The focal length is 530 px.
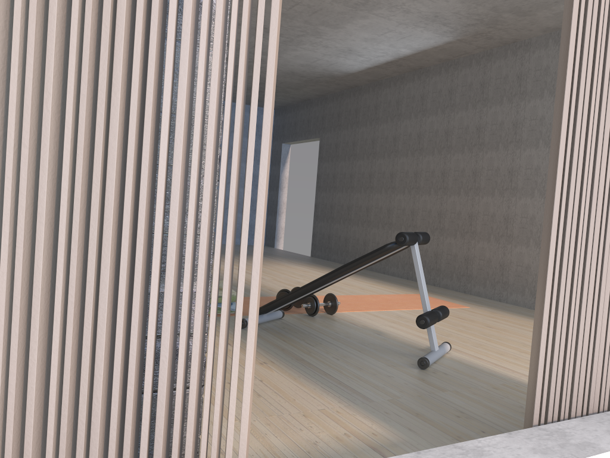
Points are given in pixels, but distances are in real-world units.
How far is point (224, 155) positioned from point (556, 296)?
3.74ft

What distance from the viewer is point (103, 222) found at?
94 centimetres

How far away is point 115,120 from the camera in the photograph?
935 mm

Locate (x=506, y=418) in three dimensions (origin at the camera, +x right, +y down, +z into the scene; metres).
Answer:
(0.87, 0.82, 2.29)

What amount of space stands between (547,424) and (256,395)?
3.96 feet

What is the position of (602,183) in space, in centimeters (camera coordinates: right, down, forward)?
(93, -14, 165)

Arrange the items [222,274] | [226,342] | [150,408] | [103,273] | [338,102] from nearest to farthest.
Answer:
[103,273] → [150,408] → [226,342] → [222,274] → [338,102]

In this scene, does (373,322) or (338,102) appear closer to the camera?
(373,322)

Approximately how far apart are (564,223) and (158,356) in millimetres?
1267

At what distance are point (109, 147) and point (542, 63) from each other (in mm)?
5388

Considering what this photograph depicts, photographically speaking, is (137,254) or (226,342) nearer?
(137,254)

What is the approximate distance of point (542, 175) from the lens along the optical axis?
5.27 m

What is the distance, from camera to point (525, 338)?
3935mm

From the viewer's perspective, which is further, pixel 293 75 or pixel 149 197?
pixel 293 75

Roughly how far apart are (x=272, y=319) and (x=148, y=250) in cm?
288

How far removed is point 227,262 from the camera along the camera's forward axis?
1060 mm

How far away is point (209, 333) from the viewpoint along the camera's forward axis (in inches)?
41.4

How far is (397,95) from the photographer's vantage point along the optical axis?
732cm

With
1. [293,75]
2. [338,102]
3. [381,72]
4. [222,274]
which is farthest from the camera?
[338,102]

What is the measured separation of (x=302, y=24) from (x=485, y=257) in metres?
3.21

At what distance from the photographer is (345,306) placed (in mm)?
4671

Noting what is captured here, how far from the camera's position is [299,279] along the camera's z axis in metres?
6.14

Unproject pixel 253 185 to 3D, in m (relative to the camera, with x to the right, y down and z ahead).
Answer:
(-1.03, -0.87, 10.60)
